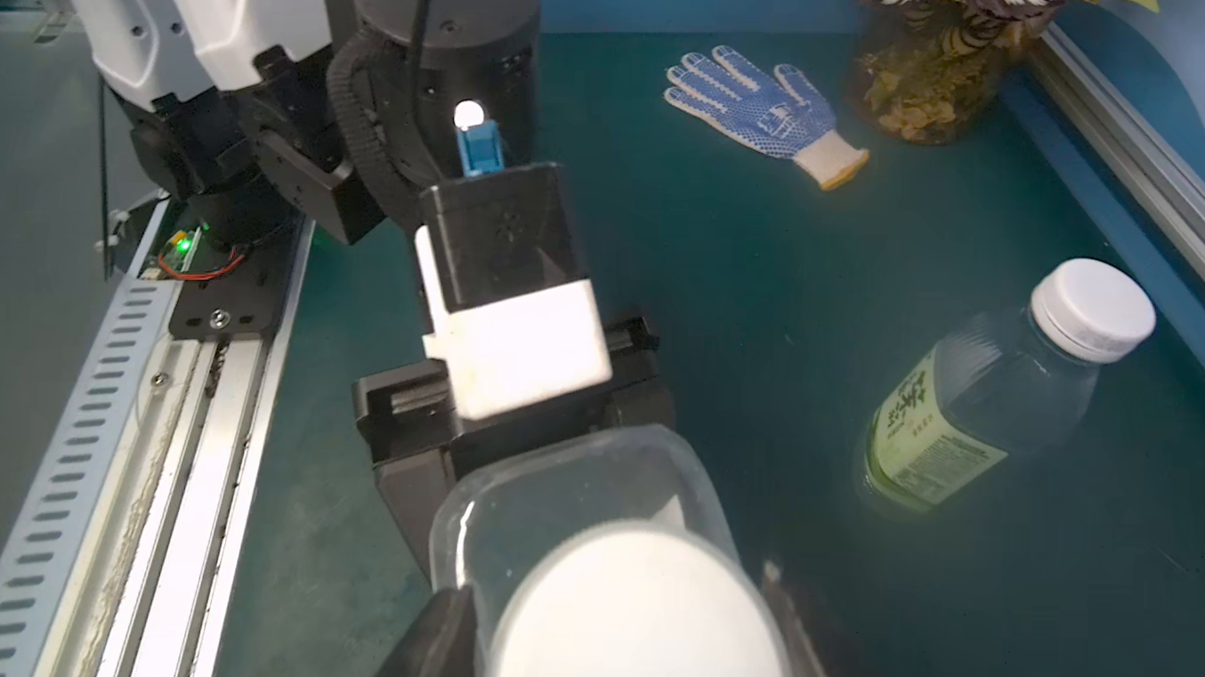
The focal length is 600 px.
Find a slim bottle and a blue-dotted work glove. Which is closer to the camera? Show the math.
Slim bottle: at (998, 390), depth: about 29.1 cm
Blue-dotted work glove: at (778, 119), depth: about 63.6 cm
Comparison: 29.1 < 63.6
Closer: slim bottle
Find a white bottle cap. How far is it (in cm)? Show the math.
Pixel: (1093, 311)
Edges: (1056, 343), (1129, 277)
Span in pixels = sqrt((1129 - 1056)^2 + (343 - 277)^2) = 98 px
Physical span: about 4.4 cm
Depth = focal length * physical span / span in pixels = 600 * 4.4 / 98 = 26.9 cm
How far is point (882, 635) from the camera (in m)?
0.360
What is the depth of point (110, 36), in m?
0.328
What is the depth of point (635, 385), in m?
0.199
